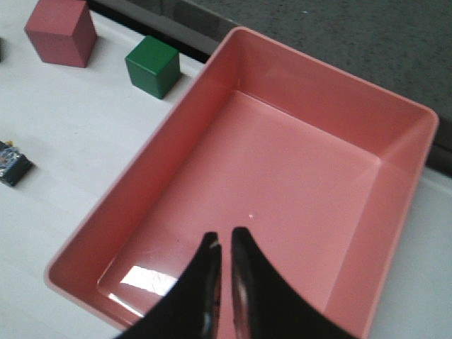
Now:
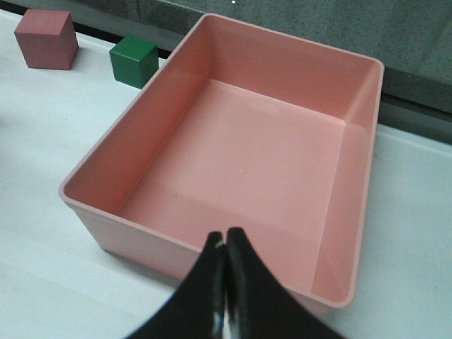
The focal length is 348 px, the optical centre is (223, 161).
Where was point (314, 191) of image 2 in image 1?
[330, 249]
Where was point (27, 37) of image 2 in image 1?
[38, 34]
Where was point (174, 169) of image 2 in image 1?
[182, 207]
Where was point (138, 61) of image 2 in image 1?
[155, 74]
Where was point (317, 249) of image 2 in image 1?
hidden
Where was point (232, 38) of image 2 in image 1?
[263, 56]
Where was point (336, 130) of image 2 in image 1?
[370, 167]
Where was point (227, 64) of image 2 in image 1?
[256, 80]
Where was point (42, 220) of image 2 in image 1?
[44, 255]
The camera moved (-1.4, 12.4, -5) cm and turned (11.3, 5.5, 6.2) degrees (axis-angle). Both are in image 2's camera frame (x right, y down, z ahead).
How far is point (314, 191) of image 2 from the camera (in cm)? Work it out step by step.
Match in image 1: (330, 249)
Lens distortion: small
Corrected for the turn = (330, 249) rotated by (-11.3, -5.5, -6.2) degrees = (313, 312)
Parallax in y = 312 - 191 = 121 px
Pixels from centre = 312 - 161 = 151 px
Depth = (focal length * move down - pixels from centre * move ahead) / parallax = (348 * 12.4 - 151 * (-5)) / 121 = (4315.2 - (-755)) / 121 = 5070.2 / 121 = 41.9 cm
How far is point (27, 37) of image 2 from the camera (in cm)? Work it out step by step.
Match in image 1: (38, 34)
Lens distortion: small
Corrected for the turn = (38, 34) rotated by (-11.3, -5.5, -6.2) degrees = (-7, 125)
Parallax in y = 125 - 37 = 88 px
Pixels from centre = 125 - 161 = -36 px
Depth = (focal length * move down - pixels from centre * move ahead) / parallax = (348 * 12.4 - (-36) * (-5)) / 88 = (4315.2 - 180) / 88 = 4135.2 / 88 = 47.0 cm
